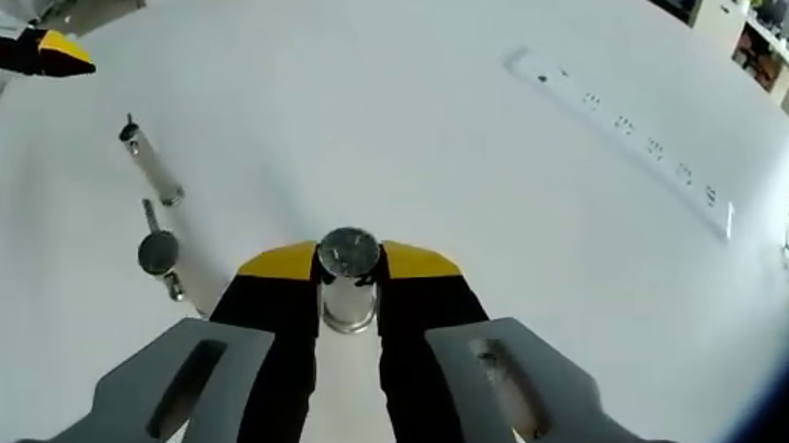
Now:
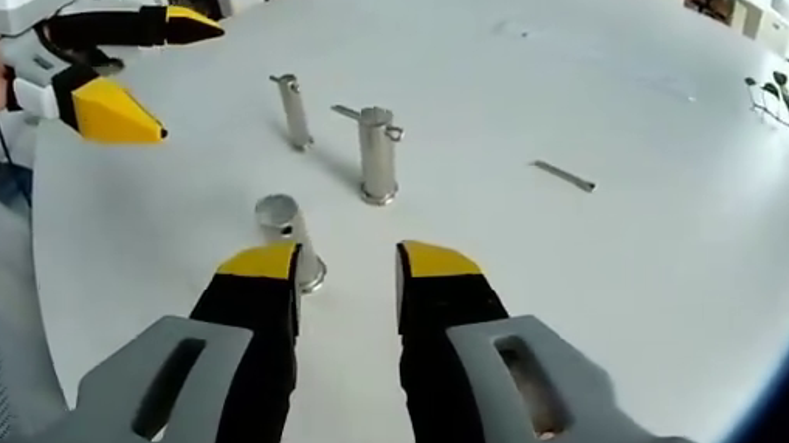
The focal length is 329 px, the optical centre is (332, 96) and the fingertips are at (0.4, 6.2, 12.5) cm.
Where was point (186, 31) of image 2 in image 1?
[61, 64]
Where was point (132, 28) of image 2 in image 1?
[13, 55]
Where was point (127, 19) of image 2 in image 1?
[8, 45]
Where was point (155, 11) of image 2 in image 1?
[32, 39]
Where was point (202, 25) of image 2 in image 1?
[73, 59]
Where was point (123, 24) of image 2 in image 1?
[5, 49]
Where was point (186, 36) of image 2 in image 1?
[62, 69]
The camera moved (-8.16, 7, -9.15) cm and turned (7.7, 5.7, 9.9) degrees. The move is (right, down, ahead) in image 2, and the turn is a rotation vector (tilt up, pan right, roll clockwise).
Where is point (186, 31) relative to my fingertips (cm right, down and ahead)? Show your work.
Same point in image 1: (61, 64)
Lens distortion: too large to triangulate
Depth ≈ 21.3 cm
Right of the camera ≈ -10.3 cm
Down from the camera ≈ -4.6 cm
From the fingertips = (right, down, depth) − fingertips = (-10.3, -4.6, 21.3) − (0.4, 6.2, 12.5) = (-10.7, -10.8, 8.8) cm
Would the fingertips close on that exact spot? no
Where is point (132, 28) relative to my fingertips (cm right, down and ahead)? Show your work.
Same point in image 1: (13, 55)
Lens distortion: too large to triangulate
Depth ≈ 19.7 cm
Right of the camera ≈ -14.1 cm
Down from the camera ≈ -4.8 cm
From the fingertips = (right, down, depth) − fingertips = (-14.1, -4.8, 19.7) − (0.4, 6.2, 12.5) = (-14.5, -11.0, 7.2) cm
Would the fingertips close on that exact spot? no
